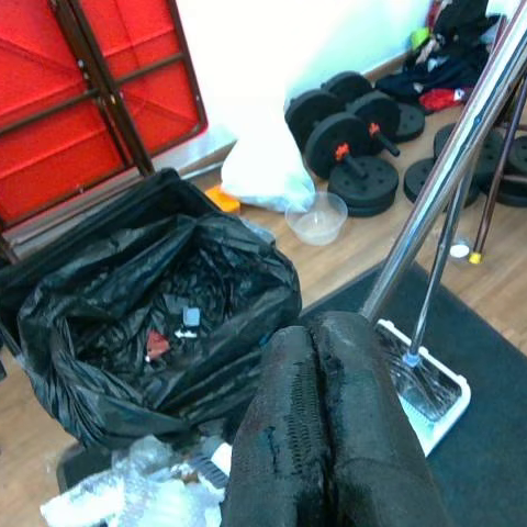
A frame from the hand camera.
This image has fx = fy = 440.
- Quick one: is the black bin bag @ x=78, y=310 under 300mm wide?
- no
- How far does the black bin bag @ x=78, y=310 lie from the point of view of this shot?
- approx. 820mm
